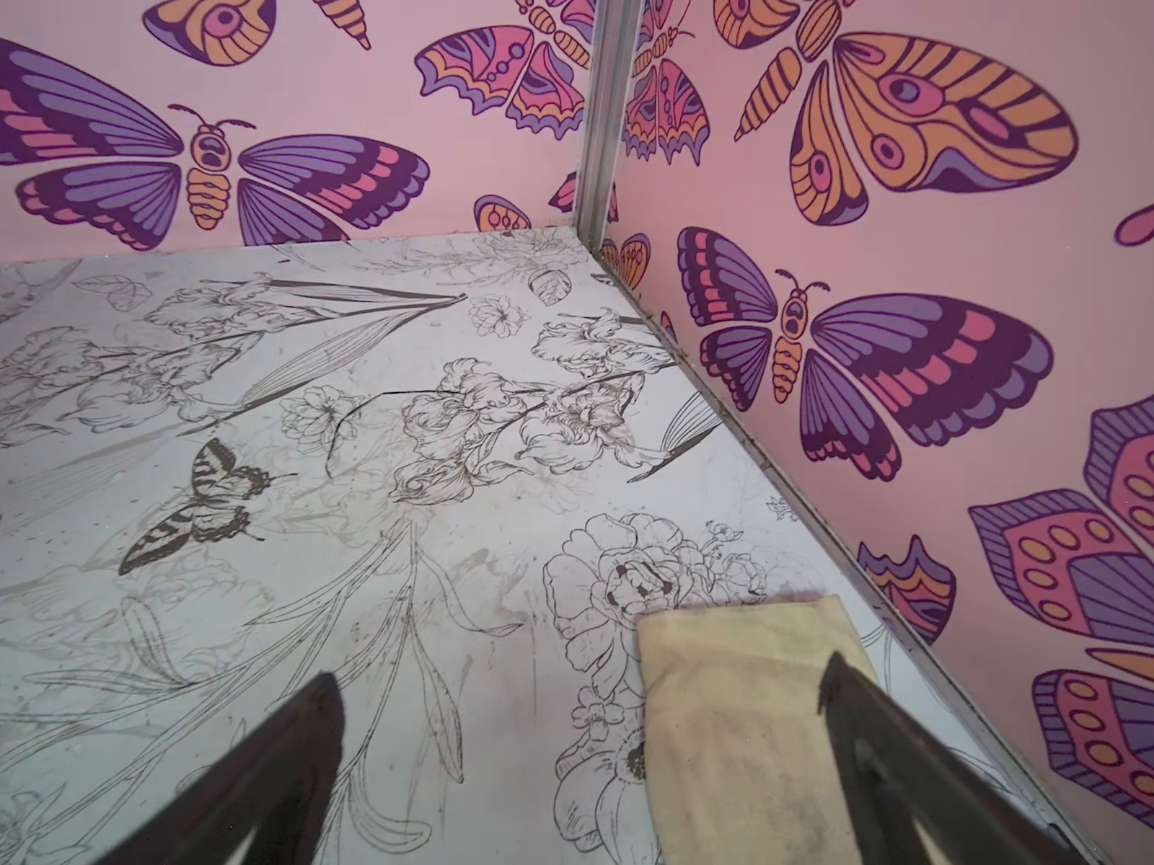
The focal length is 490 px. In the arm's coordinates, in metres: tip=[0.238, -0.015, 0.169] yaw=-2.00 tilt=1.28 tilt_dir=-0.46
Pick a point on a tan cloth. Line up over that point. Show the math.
Tan cloth: pixel (742, 782)
Spot straight below the gripper: (546, 851)
Gap right in the picture ≈ 0.090 m
Gap up in the picture ≈ 0.025 m
Picture right, in the arm's axes = (cos(yaw), sin(yaw)) = (cos(-2.00), sin(-2.00)) = (-0.416, -0.909)
Picture up, in the arm's axes = (-sin(yaw), cos(yaw)) = (0.909, -0.416)
Move = gap right × picture right + gap up × picture up = 0.090 × (-0.416, -0.909) + 0.025 × (0.909, -0.416) = (-0.015, -0.092) m
Goal = tip + move = (0.238, -0.015) + (-0.015, -0.092) = (0.223, -0.107) m
Distance to move = √((-0.015)² + (-0.092)²) = 0.093 m
Lined up to begin with (within 0.02 m)? 0.093 ≥ 0.02, so no
